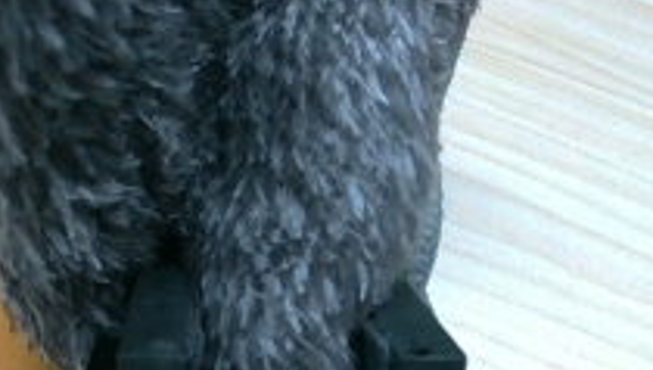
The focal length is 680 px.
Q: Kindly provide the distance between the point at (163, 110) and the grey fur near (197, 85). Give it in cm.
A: 0.6 centimetres
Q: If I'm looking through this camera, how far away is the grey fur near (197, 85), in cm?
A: 8.4 centimetres
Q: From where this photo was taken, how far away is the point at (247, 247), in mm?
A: 79 millimetres
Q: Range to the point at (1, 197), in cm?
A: 7.5 centimetres
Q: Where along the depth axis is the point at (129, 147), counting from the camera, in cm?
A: 8.0 centimetres
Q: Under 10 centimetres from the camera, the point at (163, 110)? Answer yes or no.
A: yes
